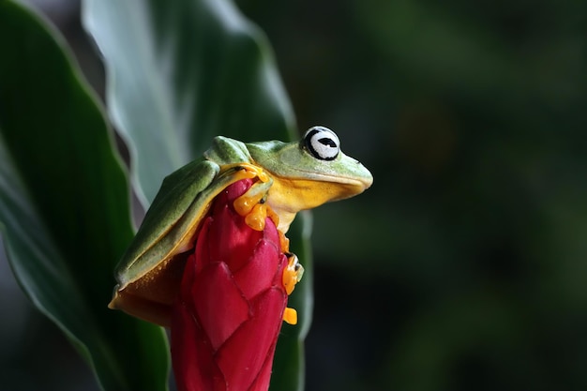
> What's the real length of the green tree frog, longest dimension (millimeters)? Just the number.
53
